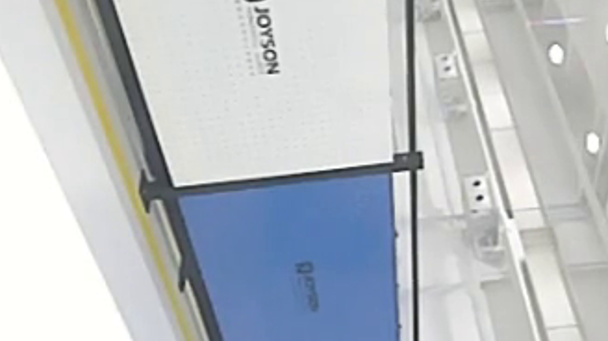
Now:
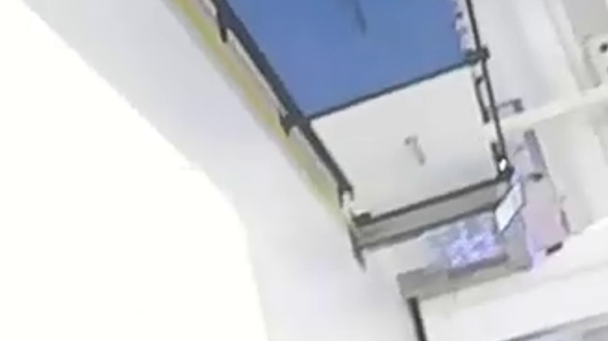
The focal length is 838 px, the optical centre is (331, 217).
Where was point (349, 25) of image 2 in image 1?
[301, 301]
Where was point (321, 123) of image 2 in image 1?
out of view
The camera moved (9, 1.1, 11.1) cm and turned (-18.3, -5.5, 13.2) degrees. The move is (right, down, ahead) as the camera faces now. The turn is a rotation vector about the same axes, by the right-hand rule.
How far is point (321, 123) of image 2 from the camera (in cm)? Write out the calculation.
Match in image 1: out of view, so can't triangulate
Depth by eye ≈ 369.6 cm
